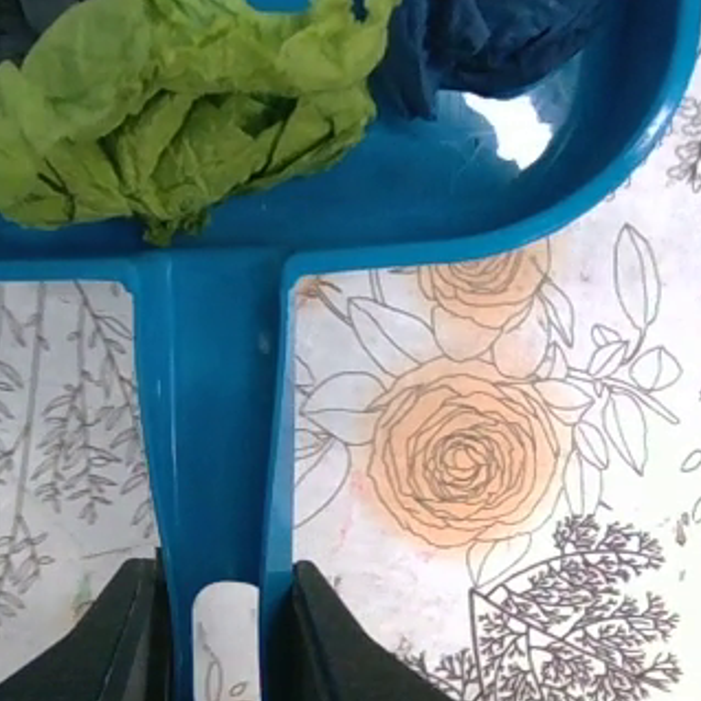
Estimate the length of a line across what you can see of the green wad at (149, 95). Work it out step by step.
True size ≈ 2.8 cm
Edge pixels: (78, 5), (230, 196)
Size in the image = √((230 - 78)² + (196 - 5)²) = 244 px
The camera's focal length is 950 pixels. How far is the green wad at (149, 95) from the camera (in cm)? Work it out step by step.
Depth = focal length × true size / size in the image = 950 × 2.8 / 244 = 10.9 cm
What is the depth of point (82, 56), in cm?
9.9
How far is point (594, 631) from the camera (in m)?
0.20
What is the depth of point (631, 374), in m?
0.19
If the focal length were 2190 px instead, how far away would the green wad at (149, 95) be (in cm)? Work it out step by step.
Depth = focal length × true size / size in the image = 2190 × 2.8 / 244 = 25.1 cm
